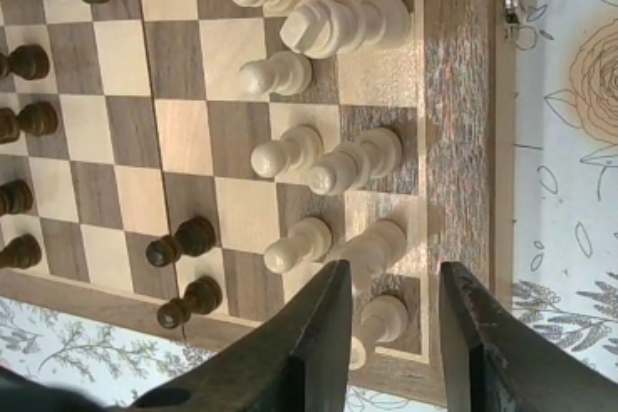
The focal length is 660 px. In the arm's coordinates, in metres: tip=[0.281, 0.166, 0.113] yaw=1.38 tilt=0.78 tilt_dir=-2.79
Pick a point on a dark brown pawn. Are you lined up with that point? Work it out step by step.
Dark brown pawn: at (20, 253)
Going straight down, the gripper lands at: (508, 200)
Error right in the picture ≈ -0.243 m
Error up in the picture ≈ -0.046 m
Picture right, in the arm's axes = (cos(yaw), sin(yaw)) = (cos(1.38), sin(1.38)) = (0.190, 0.982)
Picture up, in the arm's axes = (-sin(yaw), cos(yaw)) = (-0.982, 0.190)
Move = error right · picture right + error up · picture up = -0.243 · (0.190, 0.982) + (-0.046) · (-0.982, 0.190) = (-0.001, -0.247) m
New position = tip + move = (0.281, 0.166) + (-0.001, -0.247) = (0.280, -0.081) m
Length of the move = √((-0.001)² + (-0.247)²) = 0.247 m
Lined up (within 0.02 m)? 0.247 ≥ 0.02, so no
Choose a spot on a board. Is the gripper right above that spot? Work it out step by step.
Board: at (148, 153)
Going straight down, the gripper lands at: (508, 200)
Error right in the picture ≈ -0.154 m
Error up in the picture ≈ 0.009 m
Picture right, in the arm's axes = (cos(yaw), sin(yaw)) = (cos(1.38), sin(1.38)) = (0.190, 0.982)
Picture up, in the arm's axes = (-sin(yaw), cos(yaw)) = (-0.982, 0.190)
Move = error right · picture right + error up · picture up = -0.154 · (0.190, 0.982) + 0.009 · (-0.982, 0.190) = (-0.038, -0.150) m
New position = tip + move = (0.281, 0.166) + (-0.038, -0.150) = (0.243, 0.016) m
Length of the move = √((-0.038)² + (-0.150)²) = 0.155 m
Lined up (within 0.02 m)? 0.155 ≥ 0.02, so no
